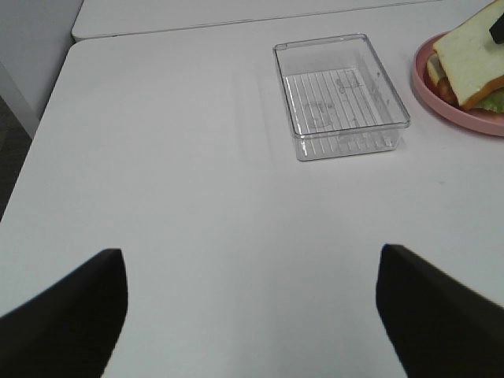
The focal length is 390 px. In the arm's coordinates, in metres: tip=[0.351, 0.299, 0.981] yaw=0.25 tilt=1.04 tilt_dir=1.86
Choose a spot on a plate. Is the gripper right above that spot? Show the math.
Plate: at (478, 120)
Where the gripper would land: below the picture
Error right in the picture ≈ 0.259 m
Error up in the picture ≈ 0.287 m
Picture right, in the arm's axes = (cos(yaw), sin(yaw)) = (cos(0.25), sin(0.25)) = (0.969, 0.247)
Picture up, in the arm's axes = (-sin(yaw), cos(yaw)) = (-0.247, 0.969)
Move = error right * picture right + error up * picture up = 0.259 * (0.969, 0.247) + 0.287 * (-0.247, 0.969) = (0.180, 0.342) m
Goal = tip + move = (0.351, 0.299) + (0.180, 0.342) = (0.531, 0.641) m
Length of the move = sqrt(0.180^2 + 0.342^2) = 0.386 m
Lined up (within 0.02 m)? 0.386 >= 0.02, so no
